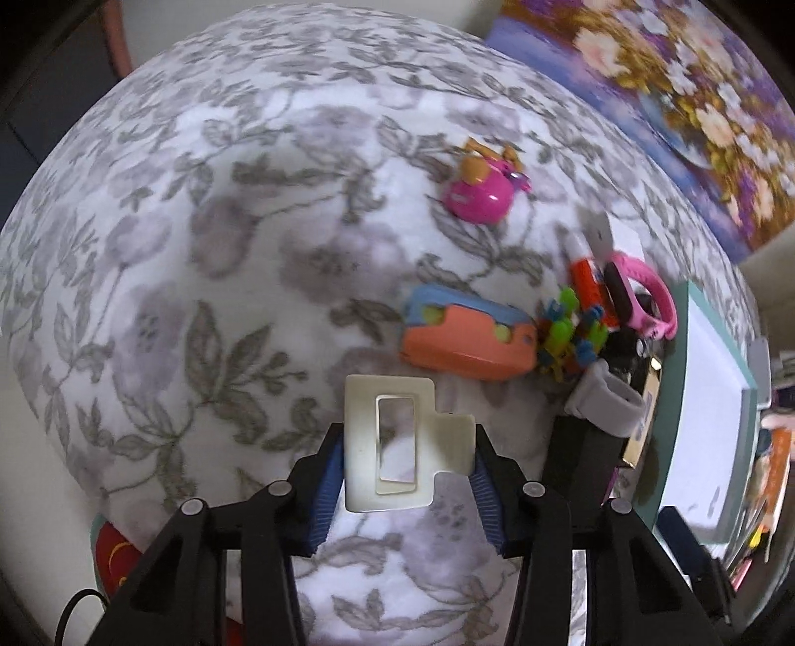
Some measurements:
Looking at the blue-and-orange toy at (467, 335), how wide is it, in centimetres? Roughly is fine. 4 cm
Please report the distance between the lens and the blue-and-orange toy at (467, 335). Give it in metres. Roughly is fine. That's 0.14 m.
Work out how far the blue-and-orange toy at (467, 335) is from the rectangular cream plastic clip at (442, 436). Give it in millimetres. ~54 mm
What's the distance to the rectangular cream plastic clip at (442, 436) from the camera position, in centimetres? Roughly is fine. 11 cm from the camera.
